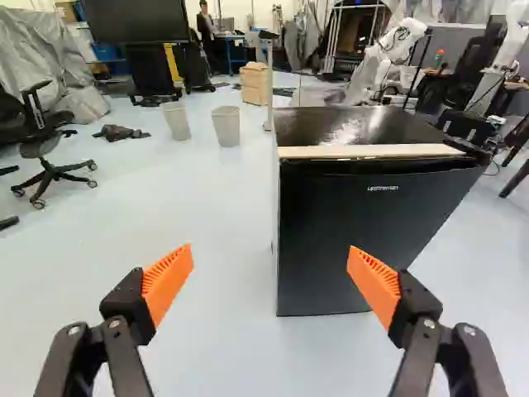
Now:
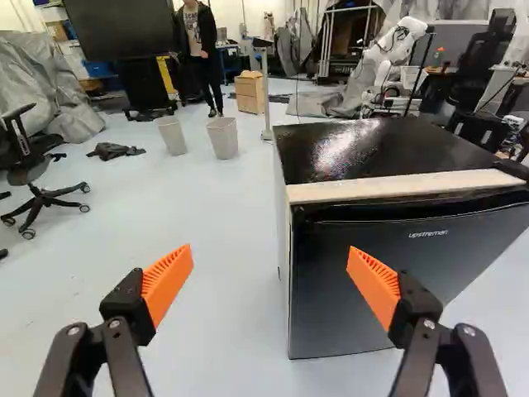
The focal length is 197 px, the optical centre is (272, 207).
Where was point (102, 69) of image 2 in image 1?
[108, 53]
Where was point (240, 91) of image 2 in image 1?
[245, 82]
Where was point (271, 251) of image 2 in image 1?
[266, 229]
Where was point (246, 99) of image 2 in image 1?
[250, 91]
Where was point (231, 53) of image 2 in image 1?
[237, 44]
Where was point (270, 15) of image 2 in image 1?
[279, 7]
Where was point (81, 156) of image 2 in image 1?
[87, 136]
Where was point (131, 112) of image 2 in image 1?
[136, 97]
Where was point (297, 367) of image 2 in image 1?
[284, 325]
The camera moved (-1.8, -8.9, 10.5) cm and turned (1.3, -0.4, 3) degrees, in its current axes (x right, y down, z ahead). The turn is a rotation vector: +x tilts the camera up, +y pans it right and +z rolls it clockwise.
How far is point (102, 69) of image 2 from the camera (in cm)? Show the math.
Match in image 1: (108, 53)
Lens distortion: too large to triangulate
Estimated depth ~ 374.3 cm
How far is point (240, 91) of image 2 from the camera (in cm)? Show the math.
Match in image 1: (245, 82)
Lens distortion: small
Corrected for the turn = (245, 82) rotated by (-1.3, 0.4, -3) degrees = (240, 90)
Parallax in y = 90 - 91 = -1 px, too small to triangulate
Estimated depth ~ 317.3 cm
